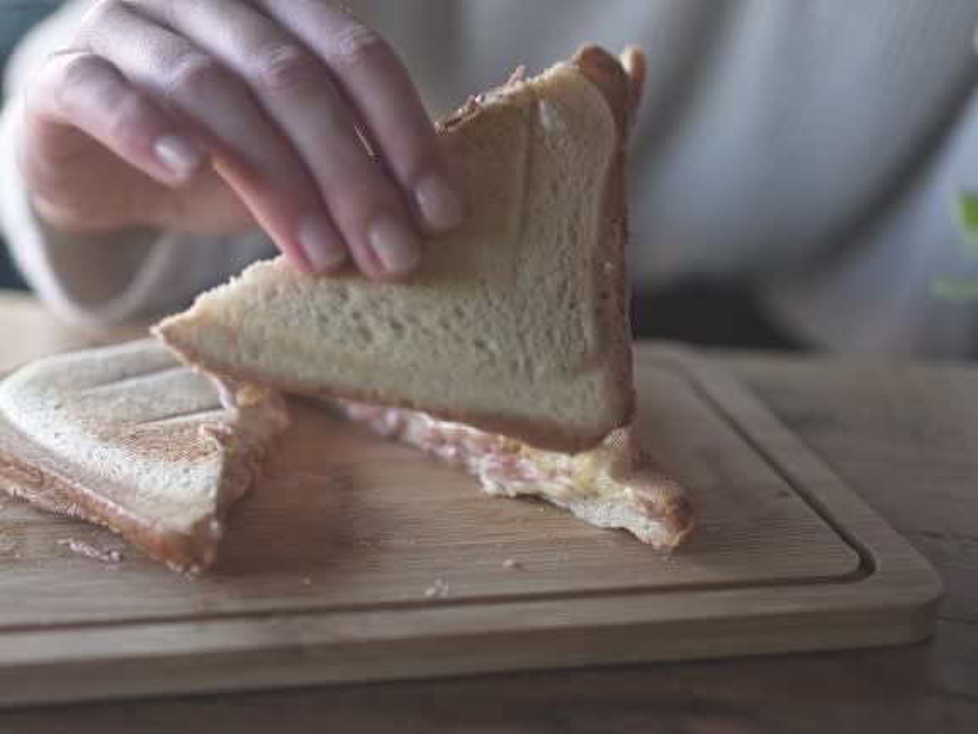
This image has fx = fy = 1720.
### Before the grasp: does the toasted sandwich half near (474, 281) fit within a 2 inches grip aperture? (Y/N)
N

### Can you tell how far the toasted sandwich half near (474, 281) is from the camera in inches? Reply in plain English.
The distance from the camera to the toasted sandwich half near (474, 281) is 14.6 inches.

